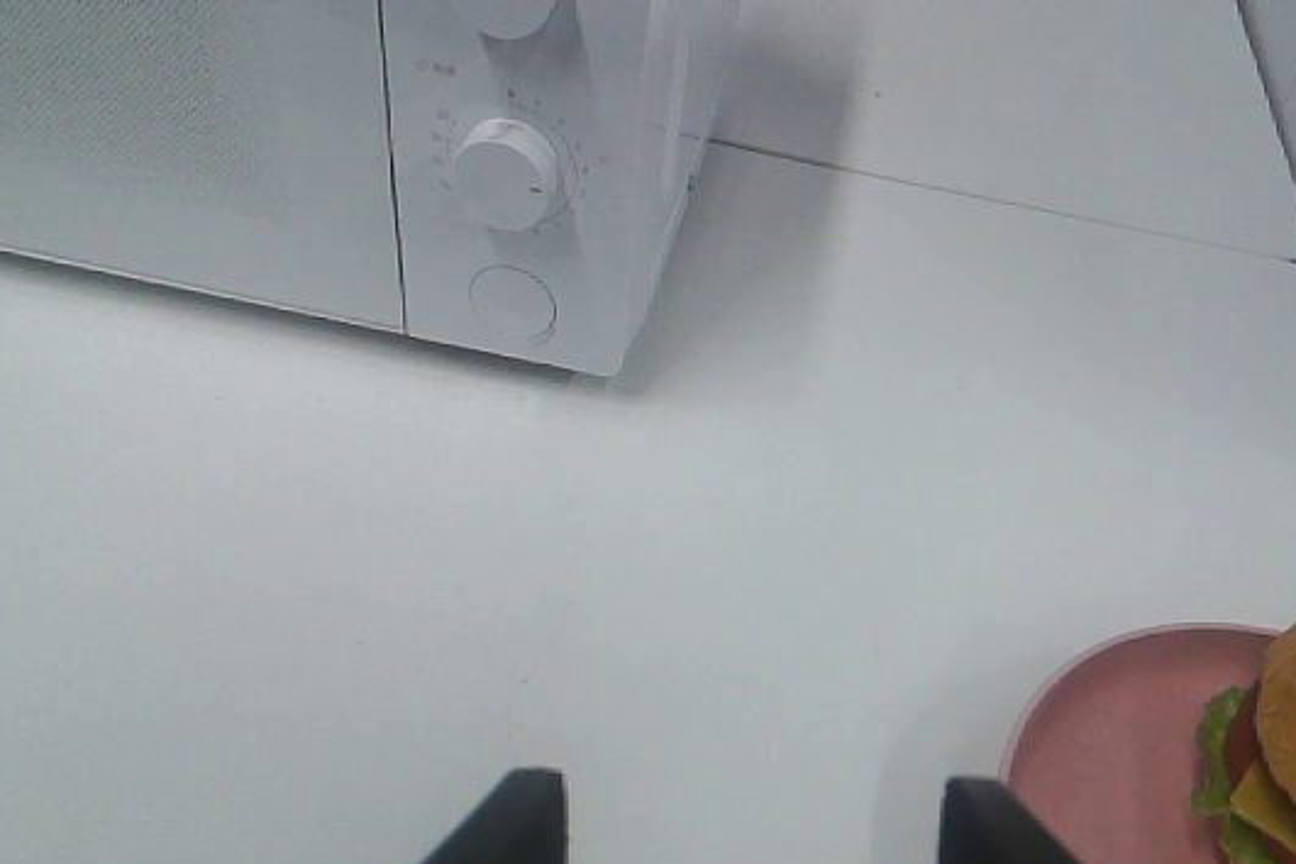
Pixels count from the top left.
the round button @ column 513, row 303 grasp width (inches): 1.4
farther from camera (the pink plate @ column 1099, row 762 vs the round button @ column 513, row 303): round button
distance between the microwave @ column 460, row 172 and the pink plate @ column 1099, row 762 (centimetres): 30.7
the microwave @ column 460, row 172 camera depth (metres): 0.437
